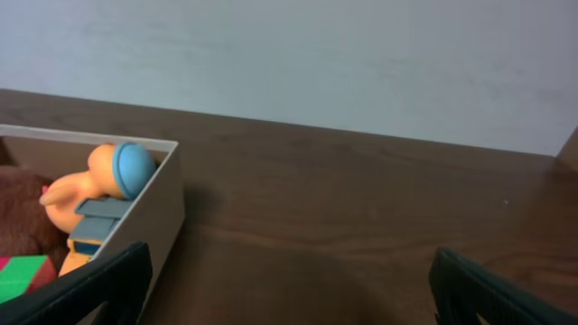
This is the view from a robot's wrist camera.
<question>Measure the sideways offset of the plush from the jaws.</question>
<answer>204 millimeters to the left</answer>
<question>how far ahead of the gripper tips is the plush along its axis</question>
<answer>approximately 111 millimeters</answer>
